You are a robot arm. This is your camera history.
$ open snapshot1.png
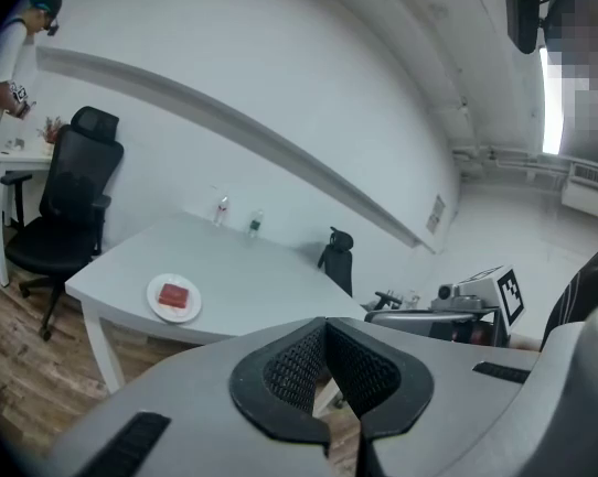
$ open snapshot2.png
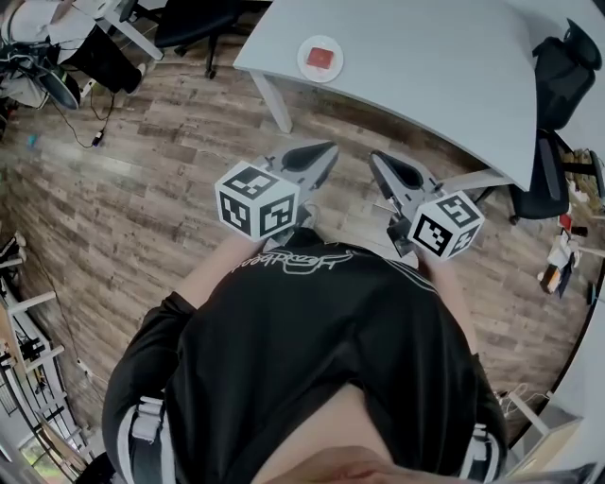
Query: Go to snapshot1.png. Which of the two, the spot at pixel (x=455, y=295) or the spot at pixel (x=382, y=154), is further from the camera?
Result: spot at pixel (x=382, y=154)
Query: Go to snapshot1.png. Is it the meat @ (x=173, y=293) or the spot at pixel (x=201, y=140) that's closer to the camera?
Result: meat @ (x=173, y=293)
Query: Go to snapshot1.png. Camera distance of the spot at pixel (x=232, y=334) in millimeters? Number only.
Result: 336
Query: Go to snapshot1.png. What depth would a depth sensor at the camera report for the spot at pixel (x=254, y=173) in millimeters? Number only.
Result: 1181
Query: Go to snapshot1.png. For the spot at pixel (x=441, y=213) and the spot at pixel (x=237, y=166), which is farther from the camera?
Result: spot at pixel (x=441, y=213)
